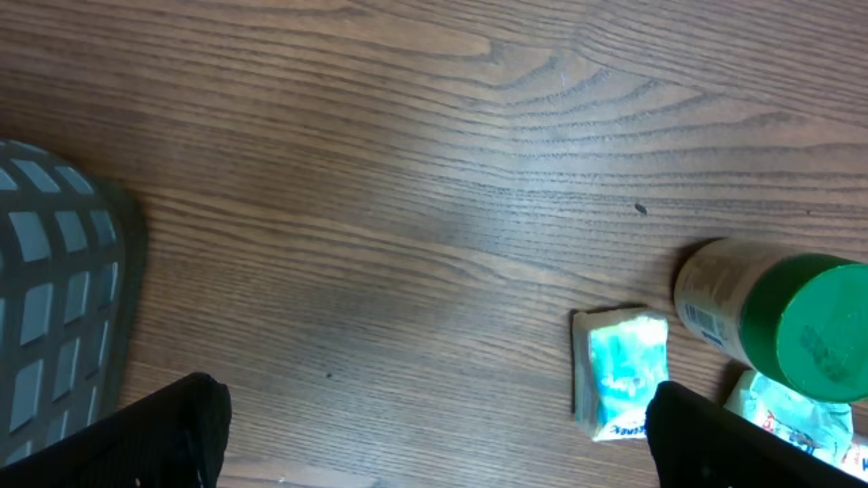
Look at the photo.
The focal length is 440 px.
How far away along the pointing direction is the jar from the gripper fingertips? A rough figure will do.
10 cm
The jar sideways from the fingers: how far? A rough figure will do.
right 15 cm
